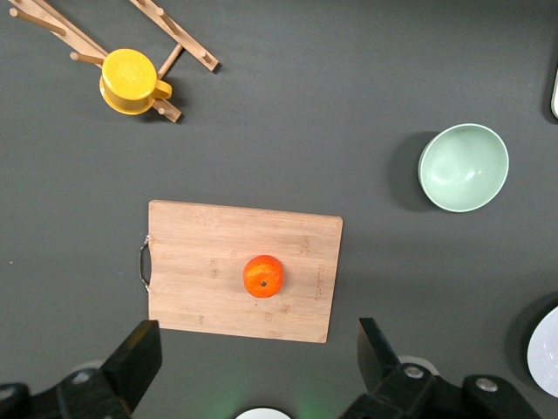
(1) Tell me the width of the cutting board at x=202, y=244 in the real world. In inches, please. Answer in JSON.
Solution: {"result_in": 12.8}
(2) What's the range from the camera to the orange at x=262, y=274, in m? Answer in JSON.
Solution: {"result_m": 0.540}
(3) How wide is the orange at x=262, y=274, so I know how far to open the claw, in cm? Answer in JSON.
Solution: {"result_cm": 6.3}
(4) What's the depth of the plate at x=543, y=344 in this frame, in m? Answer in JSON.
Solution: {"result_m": 0.604}
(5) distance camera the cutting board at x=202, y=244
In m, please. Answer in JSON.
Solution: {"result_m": 0.587}
